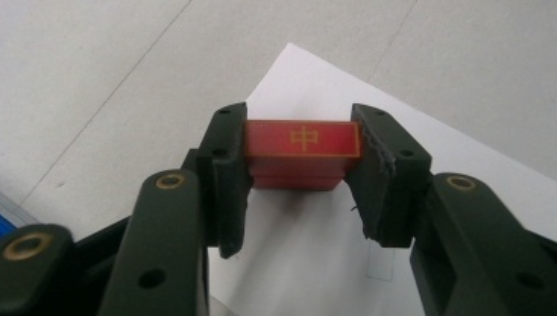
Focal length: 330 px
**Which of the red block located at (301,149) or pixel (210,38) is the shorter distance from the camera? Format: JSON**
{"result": "red block located at (301,149)"}

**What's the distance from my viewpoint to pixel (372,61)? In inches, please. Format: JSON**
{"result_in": 5.8}

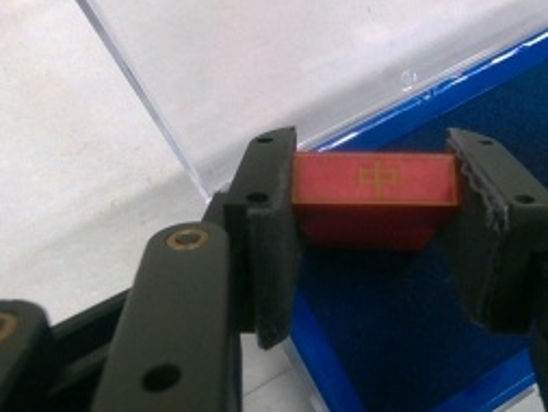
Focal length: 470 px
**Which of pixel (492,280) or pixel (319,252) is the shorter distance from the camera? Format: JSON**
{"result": "pixel (492,280)"}

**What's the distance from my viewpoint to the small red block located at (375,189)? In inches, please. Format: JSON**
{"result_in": 3.9}

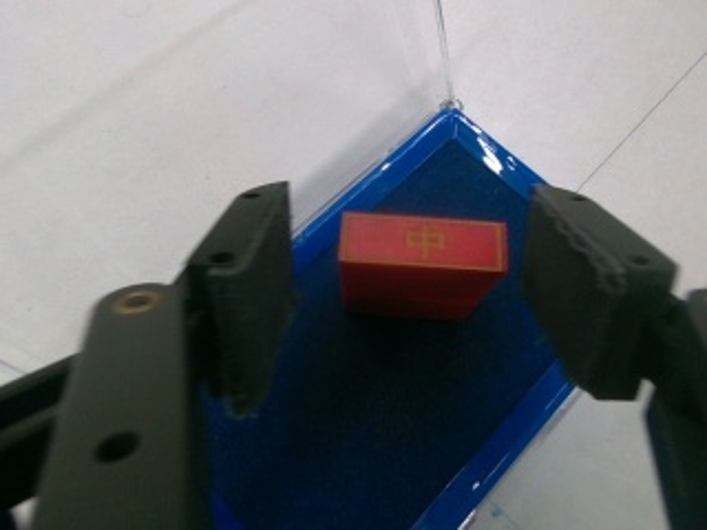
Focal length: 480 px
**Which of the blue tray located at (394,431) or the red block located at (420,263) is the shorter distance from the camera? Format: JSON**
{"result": "red block"}

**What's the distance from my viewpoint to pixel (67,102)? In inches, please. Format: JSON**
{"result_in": 6.9}

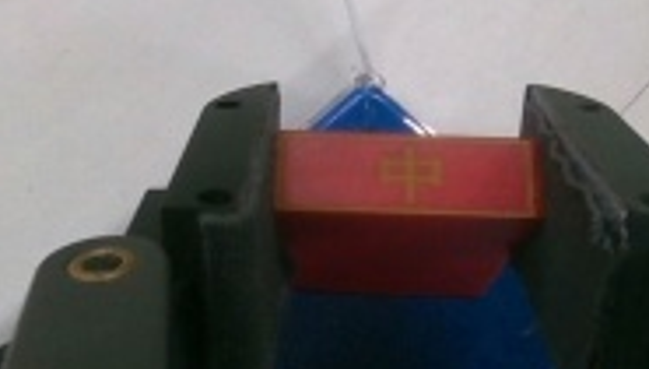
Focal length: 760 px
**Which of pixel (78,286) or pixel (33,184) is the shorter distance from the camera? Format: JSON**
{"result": "pixel (78,286)"}

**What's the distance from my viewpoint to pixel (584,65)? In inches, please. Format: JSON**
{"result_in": 8.1}

